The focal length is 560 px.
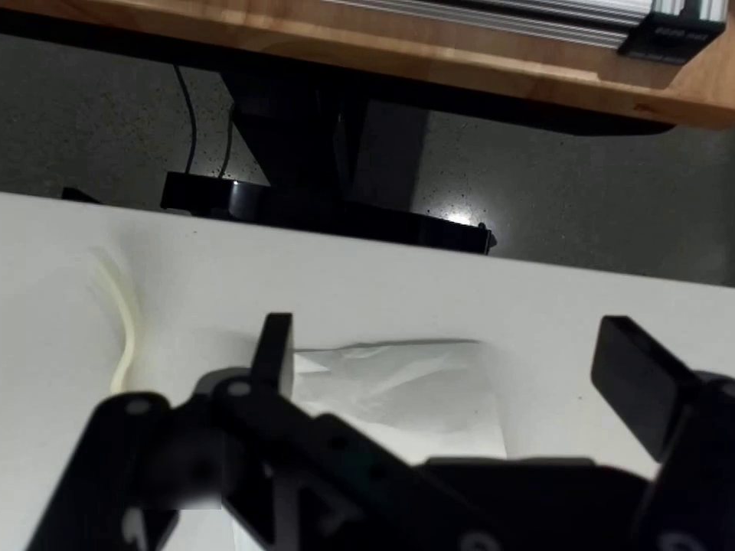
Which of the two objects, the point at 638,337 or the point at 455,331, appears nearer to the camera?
the point at 638,337

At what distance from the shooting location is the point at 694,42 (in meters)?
0.30

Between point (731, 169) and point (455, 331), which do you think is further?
point (731, 169)

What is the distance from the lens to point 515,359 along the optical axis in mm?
258

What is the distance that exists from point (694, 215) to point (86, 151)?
120.6 cm

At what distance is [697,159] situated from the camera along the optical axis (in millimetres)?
1133

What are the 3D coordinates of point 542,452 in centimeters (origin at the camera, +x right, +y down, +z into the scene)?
(7.7, 7.9, 25.4)

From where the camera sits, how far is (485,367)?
25.8cm

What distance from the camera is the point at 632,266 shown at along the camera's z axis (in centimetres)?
110.6

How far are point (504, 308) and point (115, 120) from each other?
1.09 m

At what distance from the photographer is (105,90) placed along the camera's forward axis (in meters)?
1.13

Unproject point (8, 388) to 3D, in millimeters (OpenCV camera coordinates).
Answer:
(-168, 53, 253)

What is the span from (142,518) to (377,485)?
0.04 m

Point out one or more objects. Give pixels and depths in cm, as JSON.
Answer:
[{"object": "towel", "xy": [409, 390], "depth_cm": 25.5}, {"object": "pale spoon", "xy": [129, 330], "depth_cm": 23.9}, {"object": "floor", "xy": [608, 200], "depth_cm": 112.0}]

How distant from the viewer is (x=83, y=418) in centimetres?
25.2

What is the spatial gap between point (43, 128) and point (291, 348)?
47.84 inches

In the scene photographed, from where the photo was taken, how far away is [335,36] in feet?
1.06

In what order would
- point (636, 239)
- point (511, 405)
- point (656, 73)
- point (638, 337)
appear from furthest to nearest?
point (636, 239)
point (656, 73)
point (511, 405)
point (638, 337)
